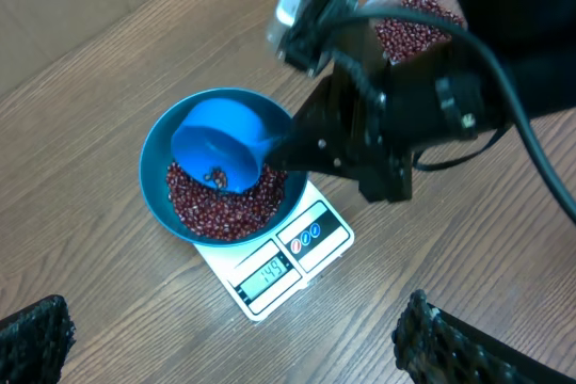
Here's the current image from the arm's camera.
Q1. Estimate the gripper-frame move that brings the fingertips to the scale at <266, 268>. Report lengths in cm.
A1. Right by 2.9 centimetres, then down by 17.4 centimetres, then forward by 24.1 centimetres.

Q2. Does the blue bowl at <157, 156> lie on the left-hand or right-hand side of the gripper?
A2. Left.

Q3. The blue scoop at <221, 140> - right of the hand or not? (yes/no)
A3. No.

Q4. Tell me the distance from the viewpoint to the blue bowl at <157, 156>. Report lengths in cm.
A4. 36.8 centimetres.

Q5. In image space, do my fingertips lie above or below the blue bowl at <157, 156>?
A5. Below.

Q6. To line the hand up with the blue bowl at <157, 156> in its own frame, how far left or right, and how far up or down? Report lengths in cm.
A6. Left by 8.8 centimetres, then down by 5.5 centimetres.

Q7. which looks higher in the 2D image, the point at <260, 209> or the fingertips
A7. The point at <260, 209>.

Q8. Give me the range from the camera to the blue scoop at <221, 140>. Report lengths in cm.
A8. 29.6 centimetres.

